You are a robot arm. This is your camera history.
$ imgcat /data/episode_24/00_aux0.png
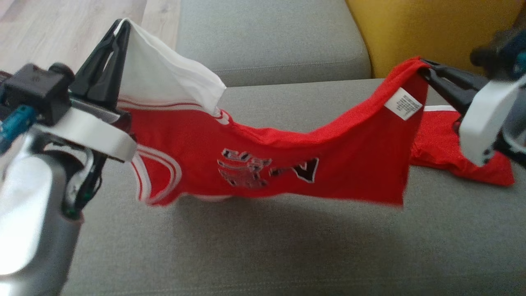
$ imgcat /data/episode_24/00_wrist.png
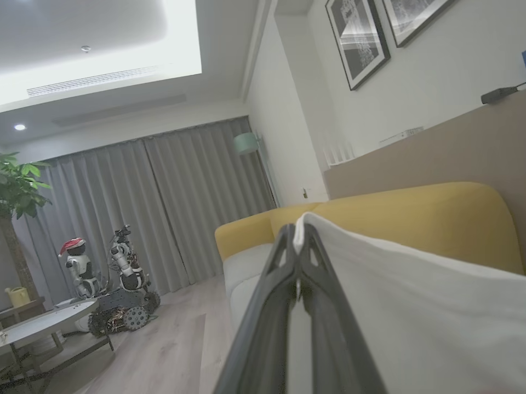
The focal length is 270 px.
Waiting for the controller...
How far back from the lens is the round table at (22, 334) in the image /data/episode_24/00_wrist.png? Measured from the camera, the round table at (22, 334) in the image /data/episode_24/00_wrist.png is 164 cm away.
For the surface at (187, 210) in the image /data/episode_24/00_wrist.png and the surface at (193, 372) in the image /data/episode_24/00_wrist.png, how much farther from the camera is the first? The surface at (187, 210) in the image /data/episode_24/00_wrist.png is more remote from the camera than the surface at (193, 372) in the image /data/episode_24/00_wrist.png by 227 cm.
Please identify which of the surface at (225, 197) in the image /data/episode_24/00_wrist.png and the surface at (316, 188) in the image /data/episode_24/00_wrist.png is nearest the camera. Of the surface at (316, 188) in the image /data/episode_24/00_wrist.png and the surface at (225, 197) in the image /data/episode_24/00_wrist.png, the one nearer the lens is the surface at (316, 188) in the image /data/episode_24/00_wrist.png.
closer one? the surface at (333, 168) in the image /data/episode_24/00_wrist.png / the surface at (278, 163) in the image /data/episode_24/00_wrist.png For the surface at (333, 168) in the image /data/episode_24/00_wrist.png versus the surface at (278, 163) in the image /data/episode_24/00_wrist.png, closer to the camera is the surface at (333, 168) in the image /data/episode_24/00_wrist.png.
